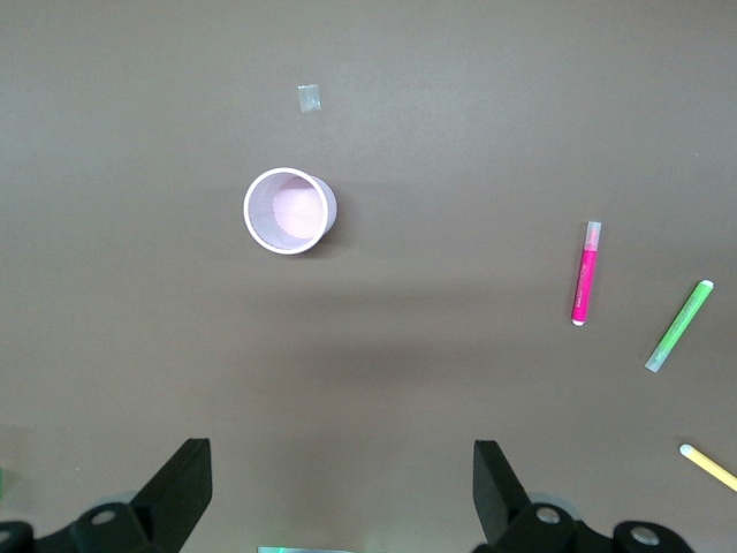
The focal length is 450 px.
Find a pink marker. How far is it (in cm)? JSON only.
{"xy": [594, 227], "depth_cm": 54.3}
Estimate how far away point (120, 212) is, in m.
0.579
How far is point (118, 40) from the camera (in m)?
0.534
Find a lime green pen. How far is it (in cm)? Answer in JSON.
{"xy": [705, 287], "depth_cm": 54.3}
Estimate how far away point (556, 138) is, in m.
0.529
